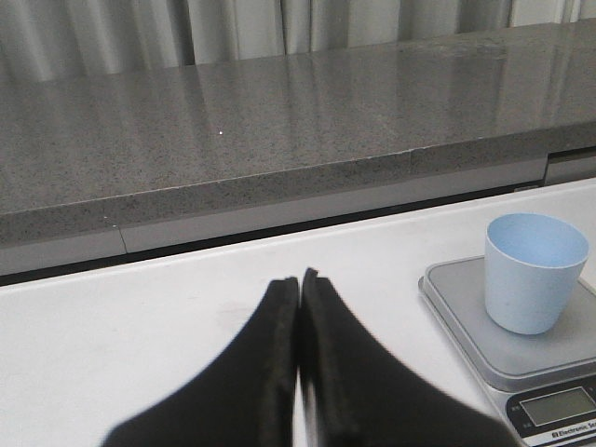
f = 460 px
Guess how far the spot at pixel [568, 30] is from the lens. In centimetres, please. Number only.
112.9
Camera-wise, the spot at pixel [252, 229] or the spot at pixel [261, 126], which is closer?
spot at pixel [252, 229]
In this picture, how far from the camera is the spot at pixel [329, 404] (centimetres)? Number only.
6.9
distance camera the spot at pixel [575, 351]
In centimetres, please. Number only.
37.0
Would the spot at pixel [128, 412] be more than 70 cm from the camera in this shot?
No.
For this image, determine the depth of the spot at pixel [565, 168]. In centimetres, please. Number only.
67.5
